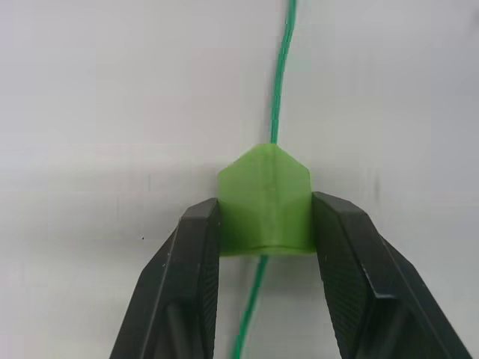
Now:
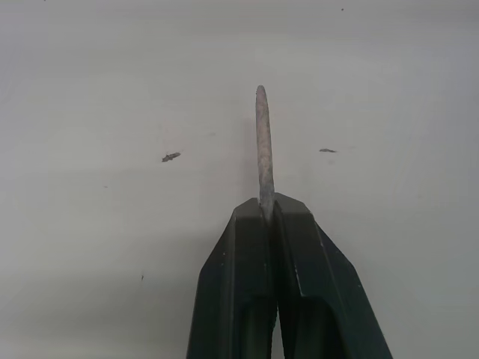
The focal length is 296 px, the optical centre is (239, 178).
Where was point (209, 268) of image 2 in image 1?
on the gripper
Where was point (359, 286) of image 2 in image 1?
on the gripper
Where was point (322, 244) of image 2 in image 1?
on the gripper
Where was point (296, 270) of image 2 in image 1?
on the gripper
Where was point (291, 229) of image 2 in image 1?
on the gripper
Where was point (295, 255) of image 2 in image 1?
on the gripper
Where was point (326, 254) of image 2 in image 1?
on the gripper
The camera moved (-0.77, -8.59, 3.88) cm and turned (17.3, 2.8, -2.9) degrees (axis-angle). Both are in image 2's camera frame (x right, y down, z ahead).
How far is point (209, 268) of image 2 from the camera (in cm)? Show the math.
Same point in image 1: it moves with the camera, so can't triangulate
Estimated depth: about 6.7 cm
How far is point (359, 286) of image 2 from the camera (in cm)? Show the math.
Same point in image 1: it moves with the camera, so can't triangulate
Estimated depth: about 6.4 cm
